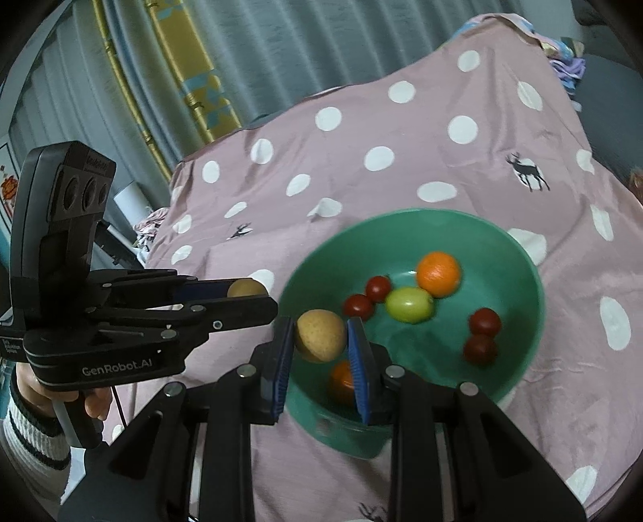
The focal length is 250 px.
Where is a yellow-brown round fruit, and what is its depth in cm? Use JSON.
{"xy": [320, 335], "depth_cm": 10.7}
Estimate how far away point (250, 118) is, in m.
0.918
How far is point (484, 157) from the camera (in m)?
0.366
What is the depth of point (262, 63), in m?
0.757
